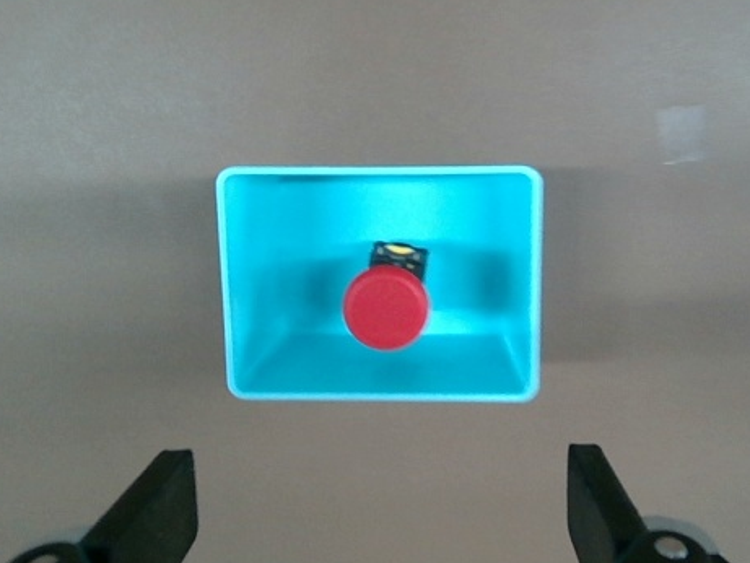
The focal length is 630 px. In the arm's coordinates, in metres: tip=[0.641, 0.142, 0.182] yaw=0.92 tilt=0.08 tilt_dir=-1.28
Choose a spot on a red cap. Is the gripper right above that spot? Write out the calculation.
Red cap: at (384, 301)
Going straight down, the gripper lands at: (413, 327)
Error right in the image ≈ -0.011 m
Error up in the image ≈ 0.012 m
Image right, in the arm's axes = (cos(yaw), sin(yaw)) = (cos(0.92), sin(0.92)) = (0.606, 0.796)
Image up, in the arm's axes = (-sin(yaw), cos(yaw)) = (-0.796, 0.606)
Move = error right × image right + error up × image up = -0.011 × (0.606, 0.796) + 0.012 × (-0.796, 0.606) = (-0.016, -0.001) m
New position = tip + move = (0.641, 0.142) + (-0.016, -0.001) = (0.625, 0.141) m
Length of the move = √((-0.016)² + (-0.001)²) = 0.016 m
Lined up (within 0.02 m)? 0.016 < 0.02, so yes
